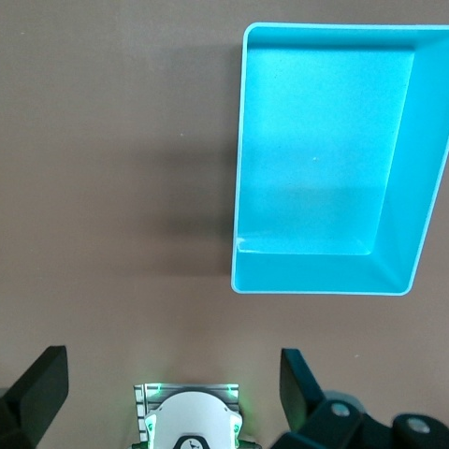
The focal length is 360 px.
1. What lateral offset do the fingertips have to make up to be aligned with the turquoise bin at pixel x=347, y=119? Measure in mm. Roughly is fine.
Maybe 213 mm right.
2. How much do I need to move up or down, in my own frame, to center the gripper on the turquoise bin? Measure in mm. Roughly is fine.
I'd say 166 mm up.
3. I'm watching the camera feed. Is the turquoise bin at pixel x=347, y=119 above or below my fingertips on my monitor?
In the photo, the turquoise bin at pixel x=347, y=119 is above the fingertips.
